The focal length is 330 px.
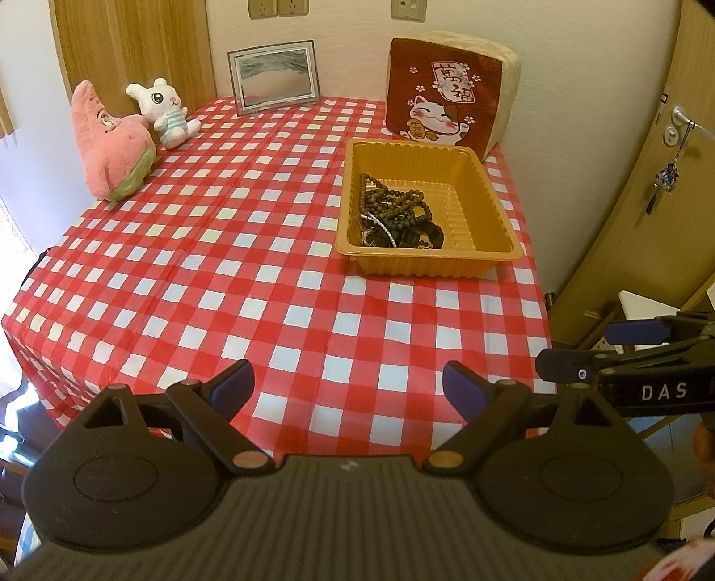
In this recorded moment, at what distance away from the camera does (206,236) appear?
0.445 meters

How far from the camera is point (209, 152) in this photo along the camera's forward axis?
0.616m

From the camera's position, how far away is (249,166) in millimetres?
571

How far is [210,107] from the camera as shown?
0.789 meters

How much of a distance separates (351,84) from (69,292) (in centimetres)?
80.6

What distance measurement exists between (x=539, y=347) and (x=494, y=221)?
169 mm

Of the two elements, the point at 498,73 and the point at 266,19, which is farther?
the point at 266,19

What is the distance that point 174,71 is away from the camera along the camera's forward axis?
63.4 cm

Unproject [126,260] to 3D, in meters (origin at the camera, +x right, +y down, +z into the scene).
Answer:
(-0.327, -0.033, 0.409)

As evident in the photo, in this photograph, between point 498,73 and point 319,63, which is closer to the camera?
point 498,73

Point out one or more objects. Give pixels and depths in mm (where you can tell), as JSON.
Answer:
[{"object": "red-and-white checked tablecloth", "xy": [224, 268], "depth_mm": 403}, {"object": "door", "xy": [632, 223], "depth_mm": 696}, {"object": "lucky-cat cushion", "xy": [447, 94], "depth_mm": 537}, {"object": "white bunny plush", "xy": [166, 112], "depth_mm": 565}, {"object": "orange plastic tray", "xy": [483, 262], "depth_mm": 361}, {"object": "white bead string", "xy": [388, 233]}]

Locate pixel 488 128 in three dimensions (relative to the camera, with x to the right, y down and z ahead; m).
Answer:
(0.256, -0.284, 0.527)

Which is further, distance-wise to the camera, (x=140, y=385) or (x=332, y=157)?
(x=332, y=157)

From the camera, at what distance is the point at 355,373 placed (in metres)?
0.314

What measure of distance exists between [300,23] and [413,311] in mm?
794

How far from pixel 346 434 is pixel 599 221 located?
1.103 metres

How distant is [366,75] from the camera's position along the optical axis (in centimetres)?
75.7

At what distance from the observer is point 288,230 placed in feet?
1.493
